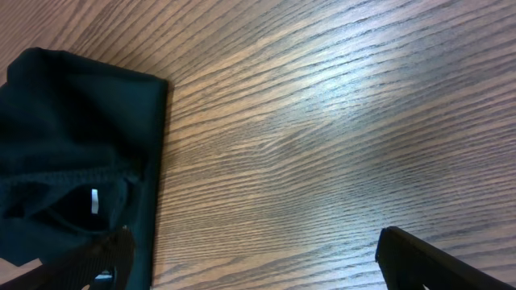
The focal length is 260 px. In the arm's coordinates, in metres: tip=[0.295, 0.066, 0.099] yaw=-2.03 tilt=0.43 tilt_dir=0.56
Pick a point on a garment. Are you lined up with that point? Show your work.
Garment: at (83, 105)
Spot straight below the gripper: (309, 163)
Gap right in the image ≈ -0.194 m
Gap up in the image ≈ 0.038 m
Image right, in the arm's axes = (cos(yaw), sin(yaw)) = (cos(-2.03), sin(-2.03)) = (-0.443, -0.896)
Image up, in the arm's axes = (-sin(yaw), cos(yaw)) = (0.896, -0.443)
Move = gap right * image right + gap up * image up = -0.194 * (-0.443, -0.896) + 0.038 * (0.896, -0.443) = (0.120, 0.157) m
New position = tip + move = (0.295, 0.066) + (0.120, 0.157) = (0.415, 0.223) m
Distance to move = sqrt(0.120^2 + 0.157^2) = 0.198 m
Lined up (within 0.02 m)? 0.198 >= 0.02, so no
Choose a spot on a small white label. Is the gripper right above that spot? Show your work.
Small white label: at (93, 190)
Spot straight below the gripper: (309, 163)
Gap right in the image ≈ -0.214 m
Gap up in the image ≈ -0.049 m
Image right, in the arm's axes = (cos(yaw), sin(yaw)) = (cos(-2.03), sin(-2.03)) = (-0.443, -0.896)
Image up, in the arm's axes = (-sin(yaw), cos(yaw)) = (0.896, -0.443)
Move = gap right * image right + gap up * image up = -0.214 * (-0.443, -0.896) + (-0.049) * (0.896, -0.443) = (0.051, 0.213) m
New position = tip + move = (0.295, 0.066) + (0.051, 0.213) = (0.346, 0.279) m
Distance to move = sqrt(0.051^2 + 0.213^2) = 0.219 m
Lined up (within 0.02 m)? 0.219 >= 0.02, so no
